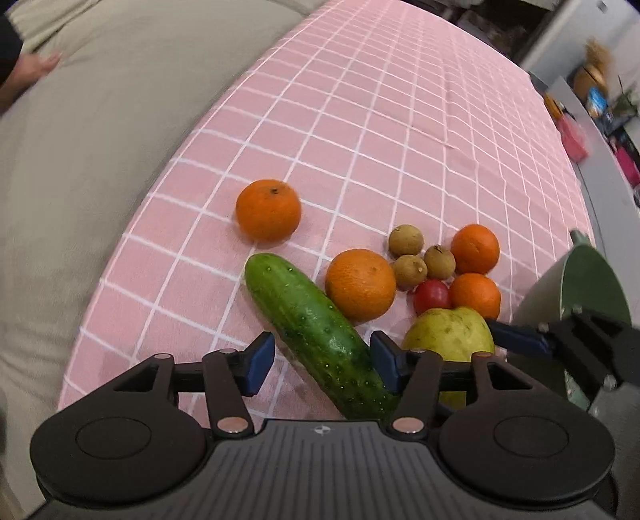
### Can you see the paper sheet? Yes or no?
No

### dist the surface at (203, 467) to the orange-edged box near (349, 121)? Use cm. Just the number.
No orange-edged box visible

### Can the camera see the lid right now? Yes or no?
No

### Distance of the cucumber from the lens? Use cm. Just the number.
15.4

